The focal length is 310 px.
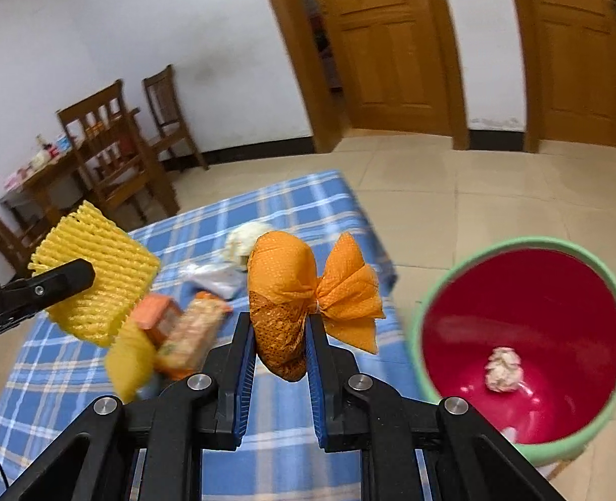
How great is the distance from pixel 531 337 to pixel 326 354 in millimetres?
421

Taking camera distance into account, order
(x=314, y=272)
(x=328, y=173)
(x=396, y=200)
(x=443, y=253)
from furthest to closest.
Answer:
(x=396, y=200)
(x=443, y=253)
(x=328, y=173)
(x=314, y=272)

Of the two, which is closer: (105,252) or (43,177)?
(105,252)

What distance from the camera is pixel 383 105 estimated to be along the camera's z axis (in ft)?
6.32

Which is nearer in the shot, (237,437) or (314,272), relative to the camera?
(237,437)

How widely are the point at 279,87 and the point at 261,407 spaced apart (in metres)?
1.95

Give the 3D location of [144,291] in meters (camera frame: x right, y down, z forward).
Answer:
(-0.100, 0.026, 0.172)

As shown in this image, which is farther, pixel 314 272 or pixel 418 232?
pixel 418 232

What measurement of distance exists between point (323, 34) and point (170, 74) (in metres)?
1.19

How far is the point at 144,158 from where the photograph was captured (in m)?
1.48

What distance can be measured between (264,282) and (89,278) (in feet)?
0.37

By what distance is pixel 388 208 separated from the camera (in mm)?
1346

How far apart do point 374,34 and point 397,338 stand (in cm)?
200.2

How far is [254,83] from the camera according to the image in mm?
1819

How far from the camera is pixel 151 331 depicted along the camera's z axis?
258mm

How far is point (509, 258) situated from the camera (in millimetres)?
310

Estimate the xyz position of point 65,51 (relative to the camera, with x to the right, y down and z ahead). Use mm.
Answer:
(-2213, -1853, 1791)

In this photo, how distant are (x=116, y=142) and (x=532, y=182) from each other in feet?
6.84

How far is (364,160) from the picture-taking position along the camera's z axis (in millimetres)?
1769

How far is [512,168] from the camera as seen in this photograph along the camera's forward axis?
4.344 ft

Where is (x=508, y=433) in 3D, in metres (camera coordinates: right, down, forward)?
(0.285, 0.255, 0.313)

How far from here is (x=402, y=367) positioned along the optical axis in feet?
0.70

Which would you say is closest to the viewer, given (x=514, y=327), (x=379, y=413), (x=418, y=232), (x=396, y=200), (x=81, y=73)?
(x=379, y=413)
